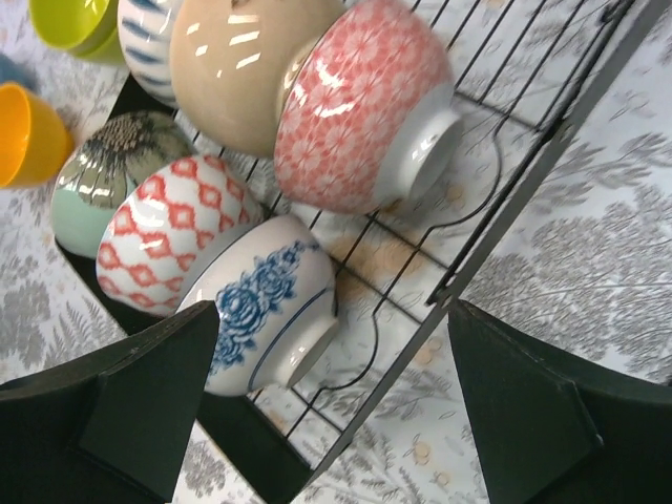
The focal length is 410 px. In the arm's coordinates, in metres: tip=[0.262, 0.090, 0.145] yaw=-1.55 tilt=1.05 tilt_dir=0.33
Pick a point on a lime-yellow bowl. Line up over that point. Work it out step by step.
Lime-yellow bowl: at (76, 26)
Going straight down, the gripper lands at: (431, 305)
Error right in the image: about -0.328 m
Error up in the image: about 0.270 m
Image right, in the arm's axes = (cos(yaw), sin(yaw)) = (cos(-1.55), sin(-1.55)) = (0.021, -1.000)
Image up, in the arm's axes = (-sin(yaw), cos(yaw)) = (1.000, 0.021)
Move = error right * image right + error up * image up = -0.328 * (0.021, -1.000) + 0.270 * (1.000, 0.021) = (0.263, 0.334) m
New position = tip + move = (0.262, 0.090) + (0.263, 0.334) = (0.525, 0.424) m
Length of the move = sqrt(0.263^2 + 0.334^2) = 0.425 m
Lined up to begin with (within 0.02 m)? 0.425 >= 0.02, so no
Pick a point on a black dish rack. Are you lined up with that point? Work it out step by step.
Black dish rack: at (234, 422)
Going straight down, the gripper lands at: (431, 305)
Error right in the image: about -0.123 m
Error up in the image: about -0.077 m
Image right, in the arm's axes = (cos(yaw), sin(yaw)) = (cos(-1.55), sin(-1.55)) = (0.021, -1.000)
Image up, in the arm's axes = (-sin(yaw), cos(yaw)) = (1.000, 0.021)
Move = error right * image right + error up * image up = -0.123 * (0.021, -1.000) + (-0.077) * (1.000, 0.021) = (-0.080, 0.121) m
New position = tip + move = (0.262, 0.090) + (-0.080, 0.121) = (0.182, 0.211) m
Length of the move = sqrt((-0.080)^2 + 0.121^2) = 0.145 m
Lined up (within 0.02 m)? 0.145 >= 0.02, so no
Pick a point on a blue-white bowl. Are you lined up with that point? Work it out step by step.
Blue-white bowl: at (145, 21)
Going straight down, the gripper lands at: (431, 305)
Error right in the image: about -0.130 m
Error up in the image: about 0.165 m
Image right, in the arm's axes = (cos(yaw), sin(yaw)) = (cos(-1.55), sin(-1.55)) = (0.021, -1.000)
Image up, in the arm's axes = (-sin(yaw), cos(yaw)) = (1.000, 0.021)
Move = error right * image right + error up * image up = -0.130 * (0.021, -1.000) + 0.165 * (1.000, 0.021) = (0.162, 0.133) m
New position = tip + move = (0.262, 0.090) + (0.162, 0.133) = (0.424, 0.223) m
Length of the move = sqrt(0.162^2 + 0.133^2) = 0.210 m
Lined up (within 0.02 m)? 0.210 >= 0.02, so no
